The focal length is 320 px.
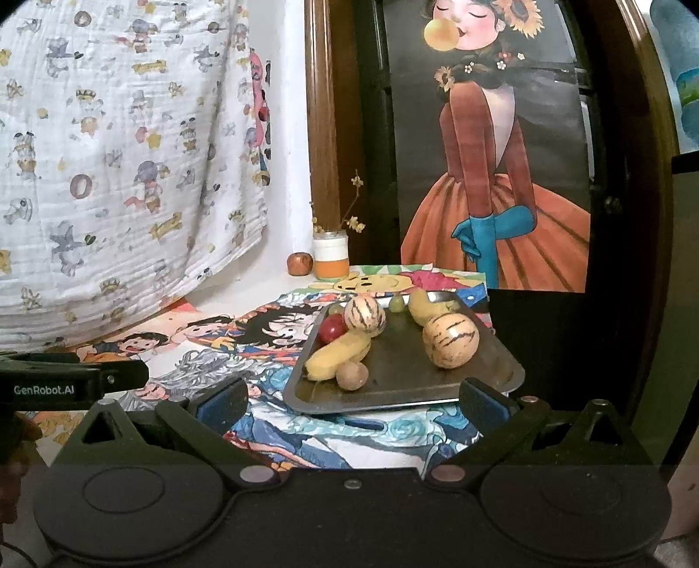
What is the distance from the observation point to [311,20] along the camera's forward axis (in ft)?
2.17

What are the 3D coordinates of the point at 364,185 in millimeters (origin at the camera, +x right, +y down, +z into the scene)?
(34, -351, 954)

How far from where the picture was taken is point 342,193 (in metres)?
0.81

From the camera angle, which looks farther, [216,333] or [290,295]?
[290,295]

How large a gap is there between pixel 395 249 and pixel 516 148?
0.49 m

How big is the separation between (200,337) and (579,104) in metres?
1.12

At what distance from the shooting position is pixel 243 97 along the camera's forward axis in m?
0.59

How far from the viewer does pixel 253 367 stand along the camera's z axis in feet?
1.09

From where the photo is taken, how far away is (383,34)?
2.633ft

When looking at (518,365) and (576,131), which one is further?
(576,131)

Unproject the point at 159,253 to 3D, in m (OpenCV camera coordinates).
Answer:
(-0.310, -0.076, 0.455)

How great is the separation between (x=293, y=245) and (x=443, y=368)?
66.1 cm

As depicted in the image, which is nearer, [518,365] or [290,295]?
[518,365]

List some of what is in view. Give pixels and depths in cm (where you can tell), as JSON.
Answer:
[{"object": "metal tray", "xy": [494, 372], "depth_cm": 27.3}, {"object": "red tomato", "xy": [332, 328]}, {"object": "reddish apple", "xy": [299, 263], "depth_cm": 79.1}, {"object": "small brown round fruit", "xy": [352, 375], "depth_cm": 27.2}, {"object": "orange-and-white jar", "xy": [331, 258], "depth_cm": 72.7}]

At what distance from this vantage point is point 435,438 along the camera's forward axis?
21.1cm

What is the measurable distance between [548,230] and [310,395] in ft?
2.83

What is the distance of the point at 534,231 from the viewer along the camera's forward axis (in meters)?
0.83

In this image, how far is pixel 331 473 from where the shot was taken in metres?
0.06
